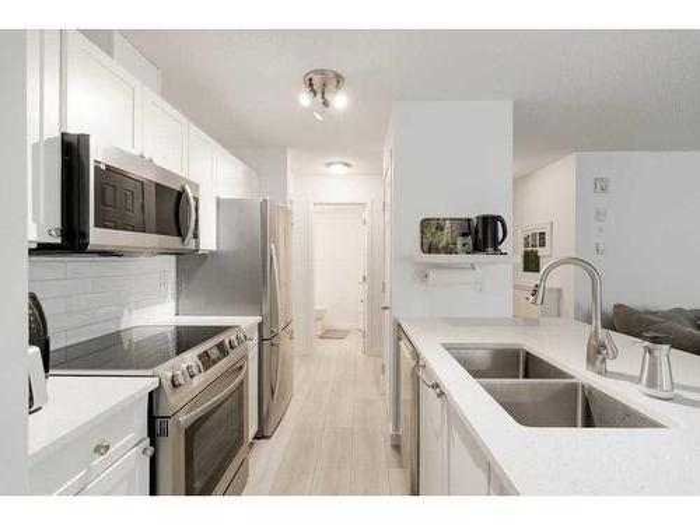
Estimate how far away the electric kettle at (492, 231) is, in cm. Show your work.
Edges: (490, 214), (490, 254)
True span: about 25.6 cm
Span in pixels = 254 - 214 = 40 px
Focal length: about 380 px
Depth = focal length * true span / span in pixels = 380 * 25.6 / 40 = 243.2 cm
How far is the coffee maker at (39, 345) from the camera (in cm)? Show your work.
Edges: (35, 294), (36, 412)
True span: about 32.2 cm
Span in pixels = sqrt((36 - 35)^2 + (412 - 294)^2) = 118 px
Depth = focal length * true span / span in pixels = 380 * 32.2 / 118 = 103.7 cm
